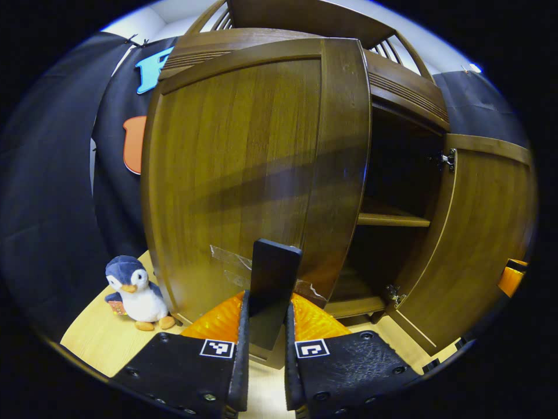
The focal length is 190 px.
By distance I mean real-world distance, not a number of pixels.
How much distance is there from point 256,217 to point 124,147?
30.34 inches

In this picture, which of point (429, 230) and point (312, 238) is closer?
point (312, 238)

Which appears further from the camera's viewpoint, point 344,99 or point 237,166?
point 237,166

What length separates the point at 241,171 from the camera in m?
0.14

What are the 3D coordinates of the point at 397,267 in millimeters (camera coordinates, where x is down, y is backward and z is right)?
(165, -384, 304)

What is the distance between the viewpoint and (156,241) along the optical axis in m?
0.23

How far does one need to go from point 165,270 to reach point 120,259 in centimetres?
14.6

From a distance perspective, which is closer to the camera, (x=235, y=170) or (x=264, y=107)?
(x=264, y=107)

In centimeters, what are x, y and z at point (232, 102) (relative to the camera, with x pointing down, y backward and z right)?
(-10.3, -12.8, -3.8)

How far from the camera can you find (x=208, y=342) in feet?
0.20

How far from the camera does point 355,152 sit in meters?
0.10

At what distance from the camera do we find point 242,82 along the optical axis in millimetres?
119

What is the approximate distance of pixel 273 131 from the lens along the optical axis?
0.407ft

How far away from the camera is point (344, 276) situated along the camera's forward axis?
0.51 metres

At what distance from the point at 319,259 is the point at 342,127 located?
0.354ft

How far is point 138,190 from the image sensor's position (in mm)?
604

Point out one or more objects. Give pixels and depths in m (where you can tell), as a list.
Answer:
- light wooden floor (96, 344)
- plush penguin (134, 290): 0.266 m

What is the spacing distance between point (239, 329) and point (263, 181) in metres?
0.11
